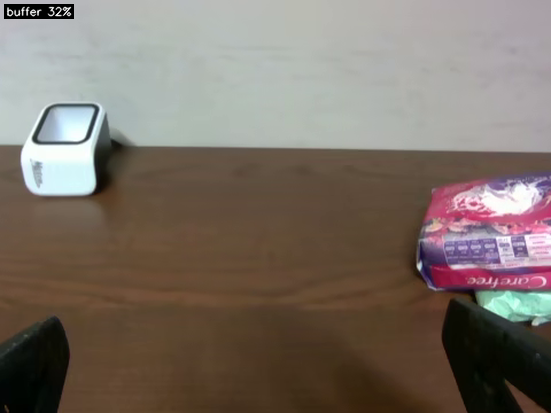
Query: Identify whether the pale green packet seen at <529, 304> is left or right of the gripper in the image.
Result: Right.
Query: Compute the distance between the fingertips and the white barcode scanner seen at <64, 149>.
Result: 414 millimeters.
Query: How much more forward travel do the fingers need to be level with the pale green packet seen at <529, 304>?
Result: 167 millimeters.
